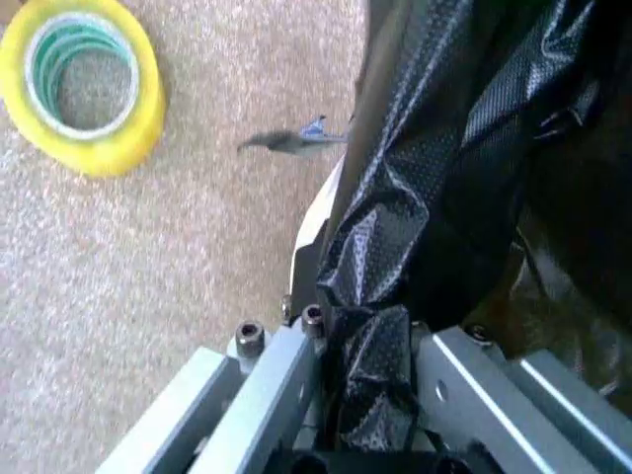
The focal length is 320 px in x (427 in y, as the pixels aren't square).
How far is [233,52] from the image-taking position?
0.354 meters

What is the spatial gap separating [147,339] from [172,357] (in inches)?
1.09

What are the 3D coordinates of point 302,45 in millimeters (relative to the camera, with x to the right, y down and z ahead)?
(-15, -174, 377)

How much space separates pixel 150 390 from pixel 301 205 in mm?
213

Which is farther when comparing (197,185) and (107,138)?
(197,185)

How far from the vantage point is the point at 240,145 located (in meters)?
0.352

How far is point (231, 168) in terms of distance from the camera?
348 mm

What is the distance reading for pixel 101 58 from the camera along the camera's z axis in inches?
12.24

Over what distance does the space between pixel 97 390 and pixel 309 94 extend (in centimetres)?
32.1

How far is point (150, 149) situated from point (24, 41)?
11.1 cm

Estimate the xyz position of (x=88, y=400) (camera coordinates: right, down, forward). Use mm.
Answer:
(-215, 113, 298)

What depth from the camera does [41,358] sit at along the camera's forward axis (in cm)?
28.8

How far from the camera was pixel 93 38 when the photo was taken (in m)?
0.291

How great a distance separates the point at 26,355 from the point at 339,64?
0.393m

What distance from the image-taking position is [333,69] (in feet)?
1.272

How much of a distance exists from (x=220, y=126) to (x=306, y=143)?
9.8 centimetres

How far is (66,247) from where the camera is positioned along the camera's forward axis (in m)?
0.299

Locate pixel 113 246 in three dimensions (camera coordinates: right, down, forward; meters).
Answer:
(-0.199, 0.004, 0.311)

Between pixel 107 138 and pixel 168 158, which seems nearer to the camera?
pixel 107 138

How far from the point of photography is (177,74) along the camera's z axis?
0.335m
